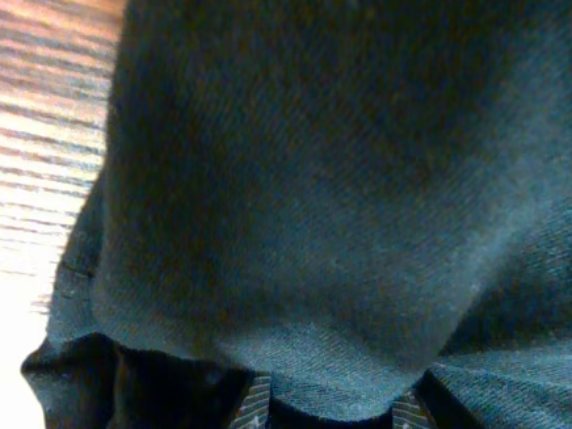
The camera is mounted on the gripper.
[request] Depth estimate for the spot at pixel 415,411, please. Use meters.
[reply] Looks like 0.070 meters.
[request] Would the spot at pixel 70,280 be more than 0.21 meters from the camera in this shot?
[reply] No.
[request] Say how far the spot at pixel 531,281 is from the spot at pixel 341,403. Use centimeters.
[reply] Close to 4.4 centimeters.
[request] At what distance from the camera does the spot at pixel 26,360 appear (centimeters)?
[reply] Estimated at 10.4 centimeters.
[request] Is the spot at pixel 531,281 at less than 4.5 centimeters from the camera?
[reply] No.
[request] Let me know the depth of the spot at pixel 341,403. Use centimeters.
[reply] Somewhere near 8.3 centimeters.
